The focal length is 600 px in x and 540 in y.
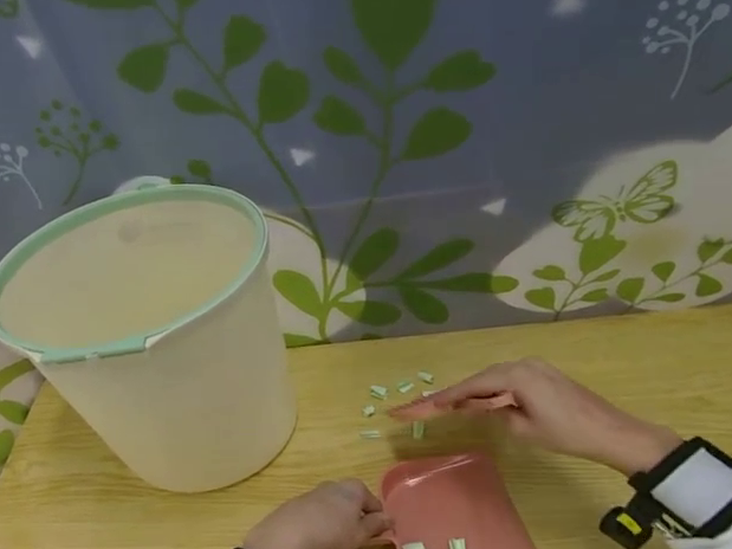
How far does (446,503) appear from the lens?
0.568 meters

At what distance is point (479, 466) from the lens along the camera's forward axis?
0.603 metres

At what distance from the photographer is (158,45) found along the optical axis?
1.664 feet

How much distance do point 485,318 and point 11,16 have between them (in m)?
0.607

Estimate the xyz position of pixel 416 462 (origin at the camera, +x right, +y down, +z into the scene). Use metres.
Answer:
(0.051, 0.214, 0.612)

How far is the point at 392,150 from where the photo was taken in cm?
57.7

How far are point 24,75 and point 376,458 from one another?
537 mm

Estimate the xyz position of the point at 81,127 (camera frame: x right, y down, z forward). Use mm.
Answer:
(-277, -161, 558)

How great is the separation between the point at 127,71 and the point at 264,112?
0.429 feet

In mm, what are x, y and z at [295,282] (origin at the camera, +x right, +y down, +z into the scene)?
(-84, 10, 699)

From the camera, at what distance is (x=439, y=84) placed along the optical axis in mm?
531

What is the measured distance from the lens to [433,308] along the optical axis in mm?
740

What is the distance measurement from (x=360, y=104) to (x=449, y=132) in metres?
0.087

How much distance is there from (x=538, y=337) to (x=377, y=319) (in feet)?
0.636

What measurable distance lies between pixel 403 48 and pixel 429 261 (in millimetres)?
258

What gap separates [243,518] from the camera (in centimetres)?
58.0

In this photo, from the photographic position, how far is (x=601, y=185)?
619 mm

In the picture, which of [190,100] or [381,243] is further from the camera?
[381,243]

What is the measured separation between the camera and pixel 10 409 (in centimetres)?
68.9
